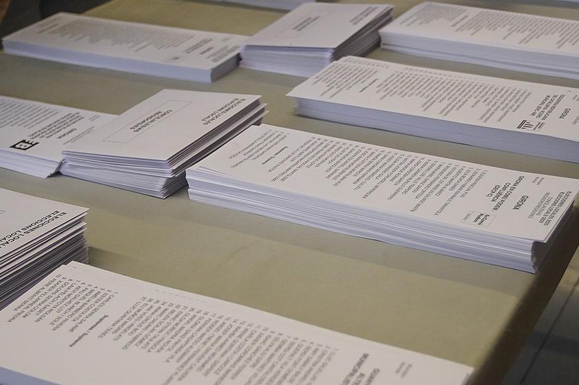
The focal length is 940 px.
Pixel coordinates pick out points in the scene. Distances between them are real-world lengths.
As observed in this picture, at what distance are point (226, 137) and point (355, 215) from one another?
9.1 inches

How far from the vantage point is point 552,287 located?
0.81 m

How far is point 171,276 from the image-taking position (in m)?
0.81

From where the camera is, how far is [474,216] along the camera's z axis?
0.81 m

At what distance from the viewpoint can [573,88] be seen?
3.57 feet

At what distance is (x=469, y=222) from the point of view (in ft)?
2.62

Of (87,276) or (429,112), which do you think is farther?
(429,112)

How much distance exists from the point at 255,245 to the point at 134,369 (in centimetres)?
23

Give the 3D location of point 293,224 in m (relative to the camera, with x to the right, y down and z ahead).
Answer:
(0.00, 0.03, 0.88)

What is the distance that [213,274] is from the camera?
81 centimetres

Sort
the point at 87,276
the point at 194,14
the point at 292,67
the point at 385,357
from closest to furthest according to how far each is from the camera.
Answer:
1. the point at 385,357
2. the point at 87,276
3. the point at 292,67
4. the point at 194,14

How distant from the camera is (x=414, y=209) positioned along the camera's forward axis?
0.83 meters

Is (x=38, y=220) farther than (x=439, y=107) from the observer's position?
No

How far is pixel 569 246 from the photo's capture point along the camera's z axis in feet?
2.74

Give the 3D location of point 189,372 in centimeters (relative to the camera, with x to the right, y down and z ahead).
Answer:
(-7, 12, 64)

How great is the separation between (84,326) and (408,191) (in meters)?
0.33

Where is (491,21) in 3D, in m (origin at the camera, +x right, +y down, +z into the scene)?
(0.28, -0.24, 1.29)

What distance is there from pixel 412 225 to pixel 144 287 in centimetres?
24

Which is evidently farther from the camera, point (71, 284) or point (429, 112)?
point (429, 112)

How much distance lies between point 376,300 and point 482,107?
0.36m

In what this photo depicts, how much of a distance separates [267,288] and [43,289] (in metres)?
0.18

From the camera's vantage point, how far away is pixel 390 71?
1145mm

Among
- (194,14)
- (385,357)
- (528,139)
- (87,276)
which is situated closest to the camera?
(385,357)
